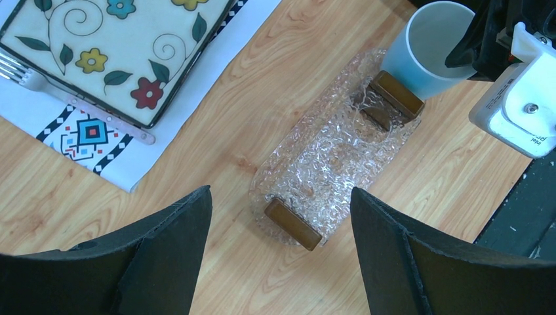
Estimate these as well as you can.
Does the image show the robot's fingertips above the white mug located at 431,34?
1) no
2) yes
1)
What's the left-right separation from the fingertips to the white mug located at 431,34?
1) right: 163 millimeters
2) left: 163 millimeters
1)
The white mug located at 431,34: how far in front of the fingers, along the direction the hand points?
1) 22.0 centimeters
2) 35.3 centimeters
1)
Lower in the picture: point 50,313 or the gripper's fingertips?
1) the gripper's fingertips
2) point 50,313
2)
